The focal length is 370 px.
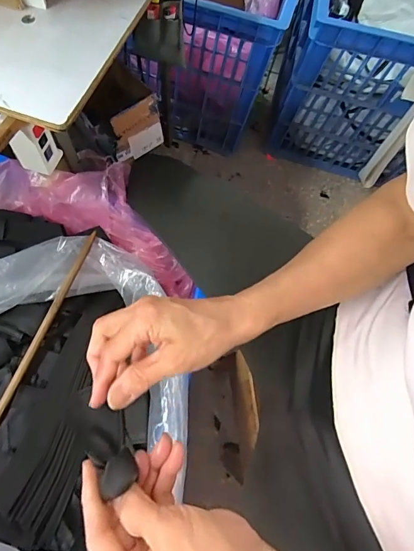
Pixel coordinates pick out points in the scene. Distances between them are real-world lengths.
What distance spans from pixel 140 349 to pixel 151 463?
8.2 cm

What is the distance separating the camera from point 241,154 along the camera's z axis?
115.5cm

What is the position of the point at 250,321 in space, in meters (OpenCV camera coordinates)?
(0.033, 0.032, 0.323)

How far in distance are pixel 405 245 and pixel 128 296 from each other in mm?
364

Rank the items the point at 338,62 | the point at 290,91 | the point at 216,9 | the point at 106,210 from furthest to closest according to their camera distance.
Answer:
1. the point at 290,91
2. the point at 338,62
3. the point at 216,9
4. the point at 106,210

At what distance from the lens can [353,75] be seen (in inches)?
33.17

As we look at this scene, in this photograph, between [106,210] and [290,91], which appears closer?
[106,210]

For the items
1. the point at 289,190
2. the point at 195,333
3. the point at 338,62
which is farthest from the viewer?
the point at 289,190

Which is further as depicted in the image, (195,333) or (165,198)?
(165,198)

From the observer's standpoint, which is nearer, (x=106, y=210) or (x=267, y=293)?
(x=267, y=293)

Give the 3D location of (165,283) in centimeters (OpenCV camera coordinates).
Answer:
(-7.1, 0.6, 62.9)

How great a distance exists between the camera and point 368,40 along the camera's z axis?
743 mm

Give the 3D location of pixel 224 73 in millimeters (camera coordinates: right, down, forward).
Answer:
(46, -505, 845)

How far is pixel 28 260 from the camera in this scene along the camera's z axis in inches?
20.27

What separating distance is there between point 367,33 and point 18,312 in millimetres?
843

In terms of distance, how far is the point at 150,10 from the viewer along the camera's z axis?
2.022 ft

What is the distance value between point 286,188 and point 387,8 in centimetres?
62.5

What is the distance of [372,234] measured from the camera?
0.352 metres

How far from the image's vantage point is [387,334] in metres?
0.376

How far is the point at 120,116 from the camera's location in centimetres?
77.3

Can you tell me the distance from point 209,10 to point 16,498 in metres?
0.866

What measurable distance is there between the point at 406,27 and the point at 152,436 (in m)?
1.243

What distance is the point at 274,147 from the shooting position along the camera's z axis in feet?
3.773
